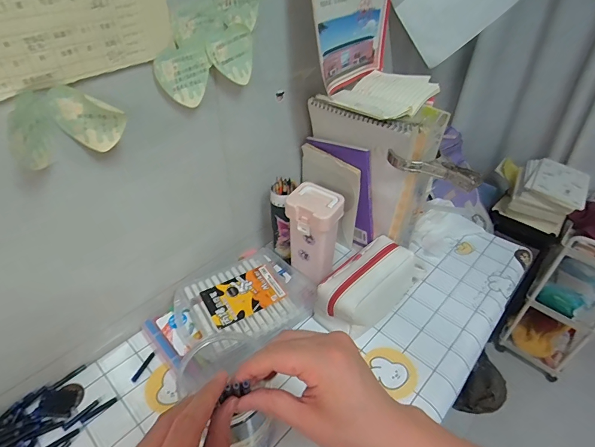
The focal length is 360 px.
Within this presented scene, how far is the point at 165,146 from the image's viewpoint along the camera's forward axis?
0.485 m

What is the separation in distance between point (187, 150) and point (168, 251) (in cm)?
16.9

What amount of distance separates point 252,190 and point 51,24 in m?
0.363

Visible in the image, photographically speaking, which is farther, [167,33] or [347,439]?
[167,33]

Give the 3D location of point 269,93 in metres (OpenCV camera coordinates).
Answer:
(-0.043, -0.202, 0.562)

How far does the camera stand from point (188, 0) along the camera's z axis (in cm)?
40.3

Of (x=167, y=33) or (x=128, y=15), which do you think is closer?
(x=128, y=15)

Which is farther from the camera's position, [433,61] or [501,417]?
[501,417]

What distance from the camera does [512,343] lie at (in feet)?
4.533

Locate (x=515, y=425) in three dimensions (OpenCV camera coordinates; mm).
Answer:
(891, 828, 1476)

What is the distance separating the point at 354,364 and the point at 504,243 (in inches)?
24.98

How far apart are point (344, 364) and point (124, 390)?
0.384 meters

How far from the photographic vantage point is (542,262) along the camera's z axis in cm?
143.3

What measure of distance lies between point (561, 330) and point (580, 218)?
489 millimetres

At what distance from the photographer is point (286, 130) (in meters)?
0.633

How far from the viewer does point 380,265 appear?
60.0 centimetres

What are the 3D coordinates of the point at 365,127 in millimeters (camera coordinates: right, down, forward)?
(110, -156, 584)

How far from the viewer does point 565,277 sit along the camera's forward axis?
1359 millimetres

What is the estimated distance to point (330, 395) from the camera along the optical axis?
271 mm

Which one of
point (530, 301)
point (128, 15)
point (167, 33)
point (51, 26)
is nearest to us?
point (51, 26)

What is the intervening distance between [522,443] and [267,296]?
1.531 m

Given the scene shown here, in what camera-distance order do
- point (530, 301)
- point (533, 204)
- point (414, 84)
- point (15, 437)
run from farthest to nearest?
point (530, 301) → point (533, 204) → point (414, 84) → point (15, 437)

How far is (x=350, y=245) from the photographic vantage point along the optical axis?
74.0cm
